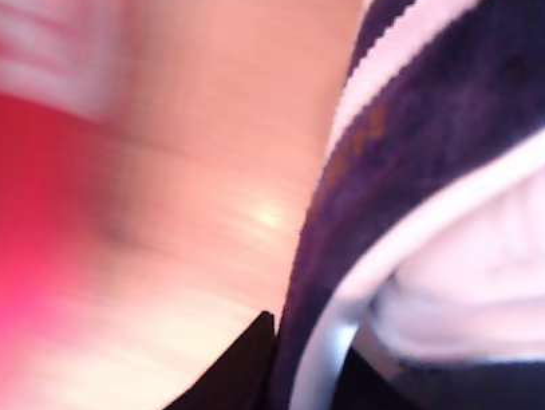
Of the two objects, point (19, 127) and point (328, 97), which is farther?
point (19, 127)

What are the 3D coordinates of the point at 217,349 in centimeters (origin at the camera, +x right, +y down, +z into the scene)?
(-2.0, 5.3, 22.4)

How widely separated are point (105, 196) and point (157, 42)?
0.197ft

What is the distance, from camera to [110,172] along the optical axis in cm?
22.3

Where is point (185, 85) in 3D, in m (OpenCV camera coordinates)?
(-0.030, -0.041, 0.207)

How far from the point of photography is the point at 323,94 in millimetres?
194

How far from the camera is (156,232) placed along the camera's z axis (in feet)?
0.732

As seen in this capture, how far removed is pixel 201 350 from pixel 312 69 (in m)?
0.110

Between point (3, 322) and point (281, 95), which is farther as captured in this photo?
point (3, 322)

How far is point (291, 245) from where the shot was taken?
0.208 meters

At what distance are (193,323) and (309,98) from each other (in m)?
0.093

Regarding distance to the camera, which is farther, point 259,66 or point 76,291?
point 76,291

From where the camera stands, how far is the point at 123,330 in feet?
0.773

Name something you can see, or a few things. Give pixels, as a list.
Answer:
- blue shoe (472, 54)

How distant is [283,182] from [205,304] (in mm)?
55

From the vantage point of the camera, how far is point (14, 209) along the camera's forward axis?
0.238 m

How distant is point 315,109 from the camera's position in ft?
0.643

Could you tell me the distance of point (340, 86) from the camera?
0.192 metres
